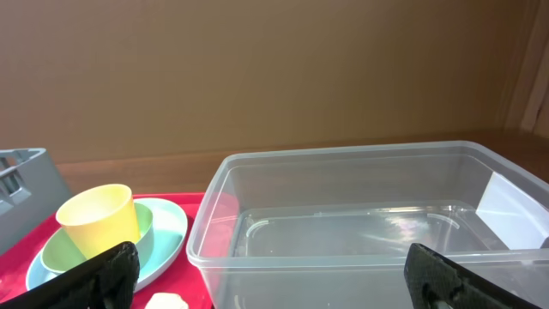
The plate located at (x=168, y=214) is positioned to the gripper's left.
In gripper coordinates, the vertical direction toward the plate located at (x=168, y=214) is down.
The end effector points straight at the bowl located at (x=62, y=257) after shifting 232 millimeters to the left and 159 millimeters down.
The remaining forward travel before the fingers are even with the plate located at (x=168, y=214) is 253 millimeters.
